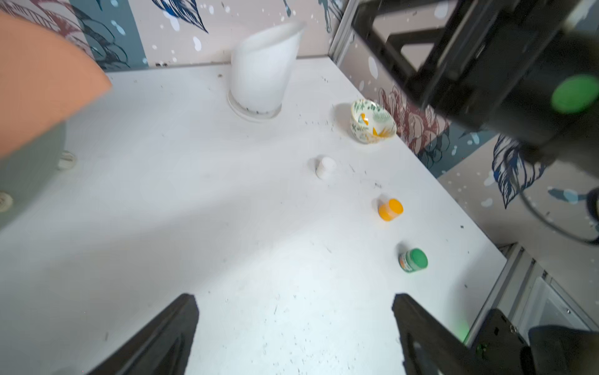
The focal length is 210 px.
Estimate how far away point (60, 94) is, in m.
0.151
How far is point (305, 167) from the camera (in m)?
0.433
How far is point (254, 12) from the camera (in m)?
0.536
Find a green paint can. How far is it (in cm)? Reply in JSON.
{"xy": [412, 259], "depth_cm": 36.0}
